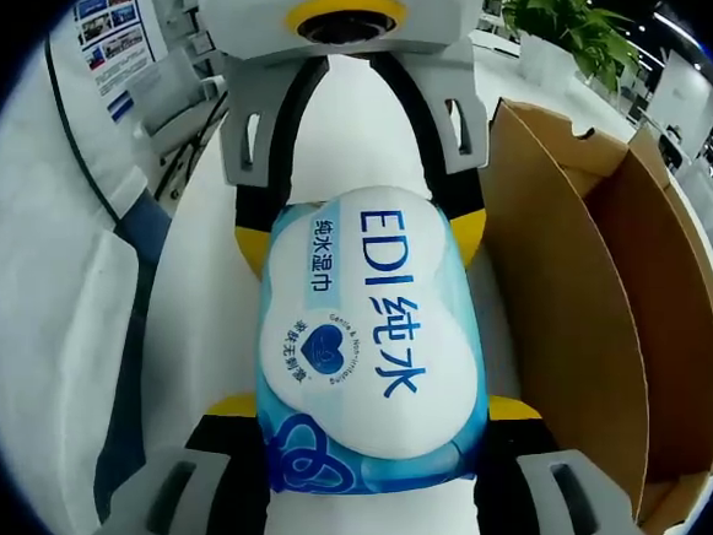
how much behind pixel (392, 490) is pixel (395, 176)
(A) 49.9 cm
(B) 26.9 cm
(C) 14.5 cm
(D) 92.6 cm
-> (C)
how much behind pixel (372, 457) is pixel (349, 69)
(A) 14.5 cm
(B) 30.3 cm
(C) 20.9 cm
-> (B)
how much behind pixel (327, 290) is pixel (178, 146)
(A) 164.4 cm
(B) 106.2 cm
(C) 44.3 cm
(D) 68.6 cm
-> (B)
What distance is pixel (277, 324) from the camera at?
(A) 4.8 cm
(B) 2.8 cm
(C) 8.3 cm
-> (C)
